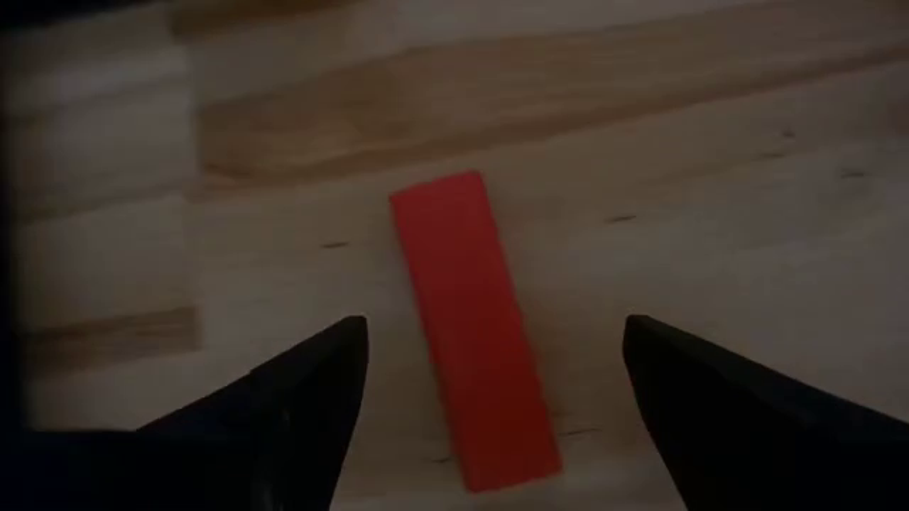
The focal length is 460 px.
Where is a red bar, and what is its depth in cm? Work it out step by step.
Location: (472, 327)
Endpoints: (434, 179), (515, 484)
Span in pixels = √((515 − 434)² + (484 − 179)²) = 316 px
True span ≈ 8.3 cm
Distance = focal length × true span ÷ span in pixels = 460 × 8.3 ÷ 316 = 12.1 cm
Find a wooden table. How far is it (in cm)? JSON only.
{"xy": [739, 183], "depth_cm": 12.6}
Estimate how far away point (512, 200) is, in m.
0.13
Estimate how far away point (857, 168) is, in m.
0.12
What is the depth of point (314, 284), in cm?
13.2
